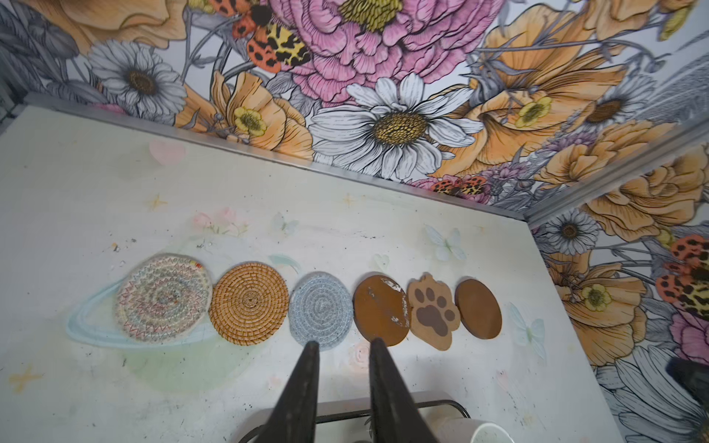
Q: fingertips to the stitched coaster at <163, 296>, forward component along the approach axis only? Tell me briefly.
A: The stitched coaster at <163, 296> is 18.5 centimeters ahead.
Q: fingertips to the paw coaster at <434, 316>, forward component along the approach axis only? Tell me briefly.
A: The paw coaster at <434, 316> is 27.0 centimeters ahead.
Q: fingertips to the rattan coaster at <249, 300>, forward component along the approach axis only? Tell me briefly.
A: The rattan coaster at <249, 300> is 21.0 centimeters ahead.
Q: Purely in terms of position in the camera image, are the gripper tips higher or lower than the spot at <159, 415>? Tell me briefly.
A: In the camera image, the gripper tips appear higher than the spot at <159, 415>.
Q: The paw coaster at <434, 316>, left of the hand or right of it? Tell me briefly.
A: Pretty sure it's right.
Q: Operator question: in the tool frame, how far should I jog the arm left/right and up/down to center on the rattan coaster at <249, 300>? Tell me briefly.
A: It's 13.6 centimeters left and 18.0 centimeters down.
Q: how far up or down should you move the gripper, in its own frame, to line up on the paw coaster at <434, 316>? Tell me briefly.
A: You'd move 27.9 centimeters down.
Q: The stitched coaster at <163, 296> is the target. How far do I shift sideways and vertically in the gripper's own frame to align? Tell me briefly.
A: Shift 23.3 centimeters left and 14.7 centimeters down.
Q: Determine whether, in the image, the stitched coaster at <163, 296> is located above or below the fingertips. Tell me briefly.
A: In the image, the stitched coaster at <163, 296> is above the fingertips.
